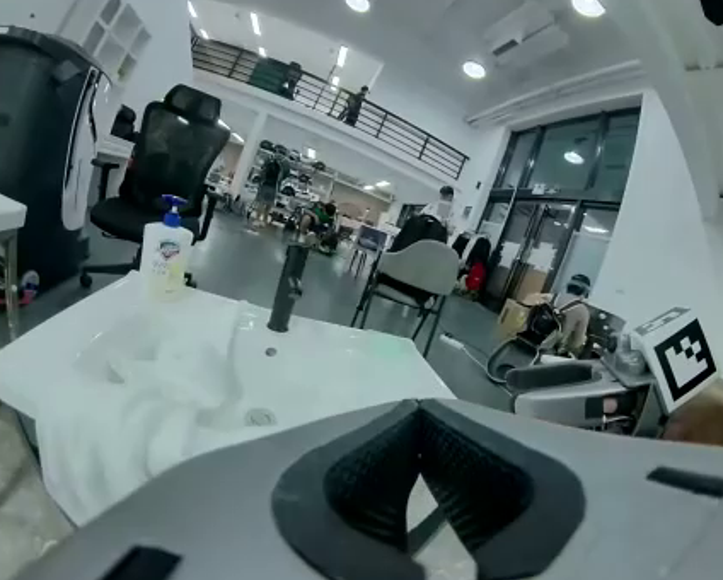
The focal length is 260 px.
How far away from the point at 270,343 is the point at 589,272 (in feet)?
14.617

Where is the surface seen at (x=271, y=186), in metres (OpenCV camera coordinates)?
(-1.893, -2.082, 5.079)

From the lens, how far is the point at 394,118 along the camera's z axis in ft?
18.590

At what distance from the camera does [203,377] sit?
38.3cm

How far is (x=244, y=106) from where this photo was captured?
16.162ft

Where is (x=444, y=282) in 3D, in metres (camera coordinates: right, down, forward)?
(0.463, -0.041, 1.395)

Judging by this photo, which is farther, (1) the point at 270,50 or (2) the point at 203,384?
(1) the point at 270,50

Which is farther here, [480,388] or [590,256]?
[590,256]

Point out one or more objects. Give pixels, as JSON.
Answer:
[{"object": "towels", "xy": [145, 401]}]

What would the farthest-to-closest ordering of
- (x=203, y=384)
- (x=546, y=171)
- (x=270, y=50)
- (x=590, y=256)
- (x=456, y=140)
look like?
1. (x=456, y=140)
2. (x=270, y=50)
3. (x=546, y=171)
4. (x=590, y=256)
5. (x=203, y=384)

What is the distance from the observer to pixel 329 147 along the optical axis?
5.711m

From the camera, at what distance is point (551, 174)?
393.7cm

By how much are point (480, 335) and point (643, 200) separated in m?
2.972

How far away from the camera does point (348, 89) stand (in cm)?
551.6

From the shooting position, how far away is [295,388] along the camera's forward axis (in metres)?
0.439

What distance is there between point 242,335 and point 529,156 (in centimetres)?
635.4

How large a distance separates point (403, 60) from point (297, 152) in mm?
3443

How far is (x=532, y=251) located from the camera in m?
4.165
